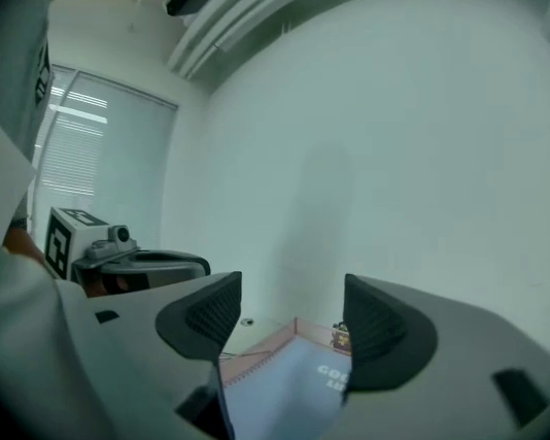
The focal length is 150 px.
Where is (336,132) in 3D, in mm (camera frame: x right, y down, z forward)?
(224, -321, 491)

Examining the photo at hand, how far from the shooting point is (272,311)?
65.5 centimetres

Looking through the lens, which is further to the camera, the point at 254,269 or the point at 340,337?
the point at 254,269

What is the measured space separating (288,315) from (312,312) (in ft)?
0.37

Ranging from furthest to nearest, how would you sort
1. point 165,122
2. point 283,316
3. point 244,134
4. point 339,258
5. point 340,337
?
1. point 165,122
2. point 244,134
3. point 283,316
4. point 339,258
5. point 340,337

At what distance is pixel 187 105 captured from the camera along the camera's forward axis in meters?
1.10

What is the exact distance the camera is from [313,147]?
0.55m

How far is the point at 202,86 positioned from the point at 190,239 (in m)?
1.45

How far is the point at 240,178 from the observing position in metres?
0.81

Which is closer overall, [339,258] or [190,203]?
[339,258]

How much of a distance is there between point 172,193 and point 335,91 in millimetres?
1283

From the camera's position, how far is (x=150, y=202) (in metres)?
1.03

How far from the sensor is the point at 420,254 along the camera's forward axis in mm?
343

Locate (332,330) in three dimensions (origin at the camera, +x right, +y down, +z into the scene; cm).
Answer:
(16.0, 33.0, 39.9)

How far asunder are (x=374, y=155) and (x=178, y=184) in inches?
52.61

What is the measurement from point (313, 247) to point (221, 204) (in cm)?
60.8

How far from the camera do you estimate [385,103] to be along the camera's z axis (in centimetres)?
37.1

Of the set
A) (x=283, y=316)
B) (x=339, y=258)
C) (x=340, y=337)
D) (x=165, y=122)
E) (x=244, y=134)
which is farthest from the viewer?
(x=165, y=122)

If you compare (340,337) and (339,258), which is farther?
(339,258)

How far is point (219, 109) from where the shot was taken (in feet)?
3.37

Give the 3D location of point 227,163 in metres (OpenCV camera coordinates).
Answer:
(-0.298, -0.340, 0.898)

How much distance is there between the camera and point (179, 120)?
1.08 m

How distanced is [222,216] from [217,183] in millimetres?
223
